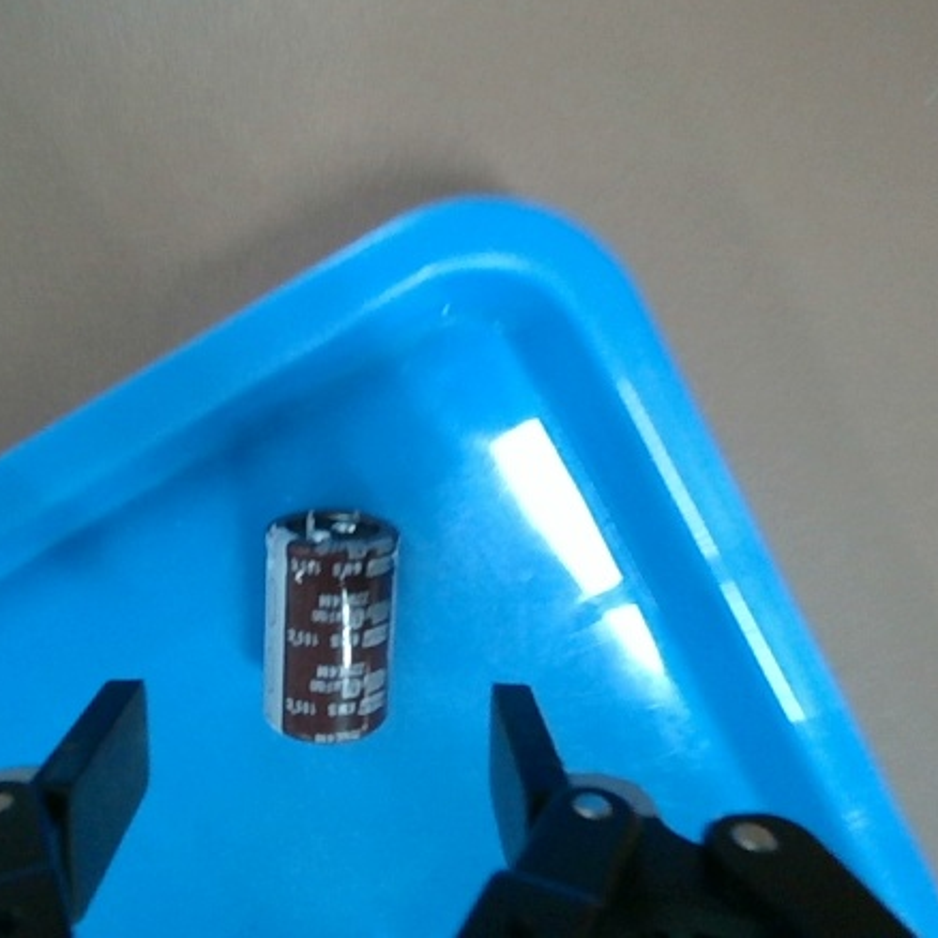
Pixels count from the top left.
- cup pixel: not visible
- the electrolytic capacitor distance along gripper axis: 17 millimeters
